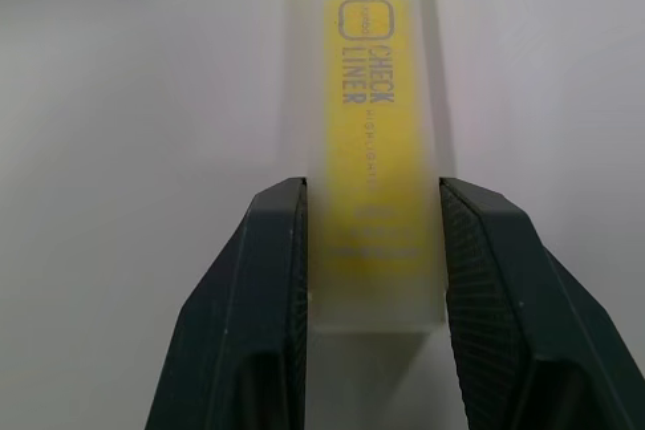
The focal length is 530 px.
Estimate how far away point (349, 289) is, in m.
0.09
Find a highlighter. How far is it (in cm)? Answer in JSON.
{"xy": [372, 182], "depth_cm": 9.0}
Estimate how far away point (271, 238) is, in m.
0.07
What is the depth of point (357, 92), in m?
0.10
